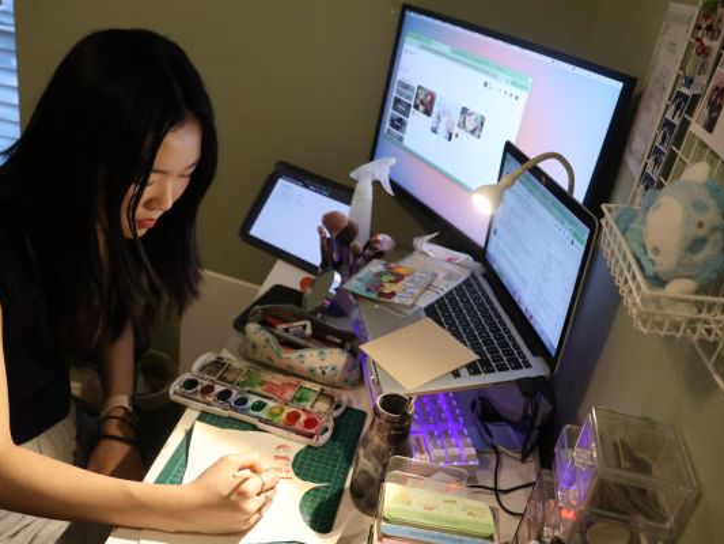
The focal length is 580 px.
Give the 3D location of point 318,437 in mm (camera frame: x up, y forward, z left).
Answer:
(-266, 939, 70)

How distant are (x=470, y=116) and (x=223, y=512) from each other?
920 millimetres

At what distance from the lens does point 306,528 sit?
2.64 feet

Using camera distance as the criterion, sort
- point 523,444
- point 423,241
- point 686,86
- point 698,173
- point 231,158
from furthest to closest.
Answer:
point 231,158 → point 423,241 → point 523,444 → point 686,86 → point 698,173

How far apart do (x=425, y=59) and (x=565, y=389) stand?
79 cm

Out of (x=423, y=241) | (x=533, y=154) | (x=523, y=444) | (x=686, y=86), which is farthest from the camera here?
(x=423, y=241)

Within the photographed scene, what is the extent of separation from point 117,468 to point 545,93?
41.7 inches

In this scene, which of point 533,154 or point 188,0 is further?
point 188,0

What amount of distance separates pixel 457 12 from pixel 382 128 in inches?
13.0

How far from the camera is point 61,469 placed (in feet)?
2.69

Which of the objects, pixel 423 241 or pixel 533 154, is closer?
pixel 533 154

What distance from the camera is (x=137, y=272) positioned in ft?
3.36

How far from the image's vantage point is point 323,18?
4.93 feet

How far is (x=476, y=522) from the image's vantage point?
0.68 meters

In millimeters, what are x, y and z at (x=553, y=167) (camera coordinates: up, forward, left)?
(197, 1111, -362)

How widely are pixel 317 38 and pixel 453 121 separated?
477 millimetres

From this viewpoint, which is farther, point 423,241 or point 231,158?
point 231,158

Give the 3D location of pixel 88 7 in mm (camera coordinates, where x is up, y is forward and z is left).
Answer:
(740, 1623, 764)

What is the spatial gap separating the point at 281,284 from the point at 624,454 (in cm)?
89

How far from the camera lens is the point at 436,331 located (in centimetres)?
106

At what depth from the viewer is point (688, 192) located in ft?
1.87

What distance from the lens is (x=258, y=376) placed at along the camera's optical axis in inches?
41.7

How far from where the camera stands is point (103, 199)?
2.88ft
